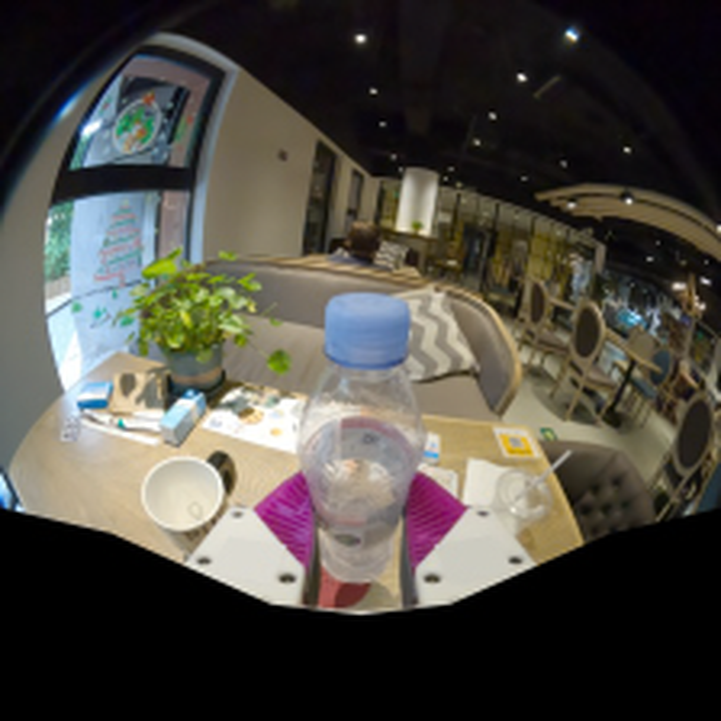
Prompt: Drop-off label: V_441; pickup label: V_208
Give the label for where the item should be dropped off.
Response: V_441

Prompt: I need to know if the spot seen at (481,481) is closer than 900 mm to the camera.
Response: yes

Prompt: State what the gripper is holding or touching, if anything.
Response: The gripper is holding a clear plastic bottle with a blue cap.

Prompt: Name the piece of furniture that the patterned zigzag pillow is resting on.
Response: The grey couch

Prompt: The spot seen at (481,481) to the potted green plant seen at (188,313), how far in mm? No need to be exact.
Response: ~589 mm

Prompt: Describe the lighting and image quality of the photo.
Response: It is a somewhat soft, low-resolution fisheye view, with daylight from the window and small ceiling lights in a dark ceiling.

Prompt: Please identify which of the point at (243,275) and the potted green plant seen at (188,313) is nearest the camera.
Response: the potted green plant seen at (188,313)

